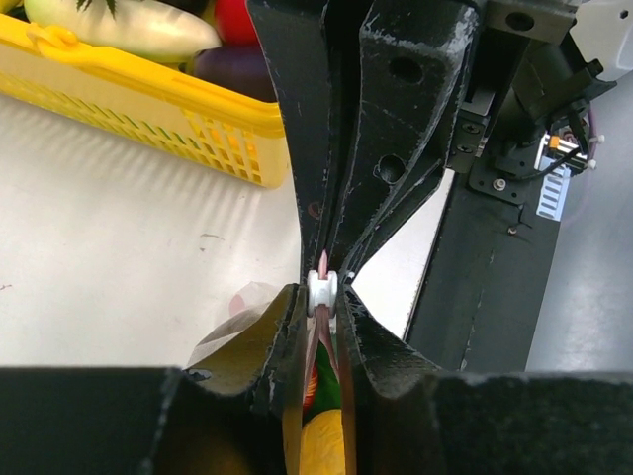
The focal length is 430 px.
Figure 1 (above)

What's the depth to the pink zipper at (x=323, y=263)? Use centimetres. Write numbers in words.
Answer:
Fifteen centimetres
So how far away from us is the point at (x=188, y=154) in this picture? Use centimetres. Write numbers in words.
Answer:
Forty-three centimetres
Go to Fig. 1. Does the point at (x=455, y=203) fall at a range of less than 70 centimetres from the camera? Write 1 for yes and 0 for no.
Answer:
1
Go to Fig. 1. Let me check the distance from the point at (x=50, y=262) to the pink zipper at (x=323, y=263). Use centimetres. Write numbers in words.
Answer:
Forty-two centimetres
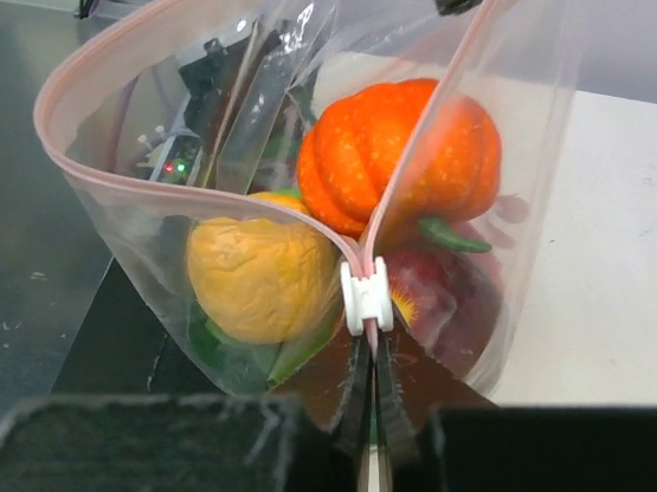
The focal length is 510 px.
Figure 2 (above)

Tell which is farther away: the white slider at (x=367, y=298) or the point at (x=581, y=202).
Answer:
The point at (x=581, y=202)
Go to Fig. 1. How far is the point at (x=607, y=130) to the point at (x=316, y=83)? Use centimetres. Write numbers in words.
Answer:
Fifty-five centimetres
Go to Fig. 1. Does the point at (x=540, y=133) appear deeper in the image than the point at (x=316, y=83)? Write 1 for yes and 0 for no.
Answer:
1
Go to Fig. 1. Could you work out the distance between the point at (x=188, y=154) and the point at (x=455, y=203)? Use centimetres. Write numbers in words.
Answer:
Thirty centimetres
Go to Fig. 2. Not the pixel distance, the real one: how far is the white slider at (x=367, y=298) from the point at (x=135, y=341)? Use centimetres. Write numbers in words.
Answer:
Thirty-four centimetres
